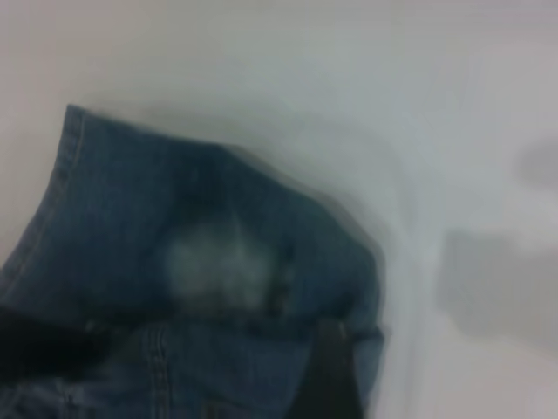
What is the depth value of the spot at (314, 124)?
0.346 metres

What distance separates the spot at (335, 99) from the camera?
0.342 metres

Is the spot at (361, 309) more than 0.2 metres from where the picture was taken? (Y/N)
Y

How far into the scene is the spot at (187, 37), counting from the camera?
0.379 metres

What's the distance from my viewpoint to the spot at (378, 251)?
0.329 metres

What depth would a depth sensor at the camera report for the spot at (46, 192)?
0.403 metres

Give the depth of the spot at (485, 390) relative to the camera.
0.307 metres

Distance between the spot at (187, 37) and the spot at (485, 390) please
0.299 metres

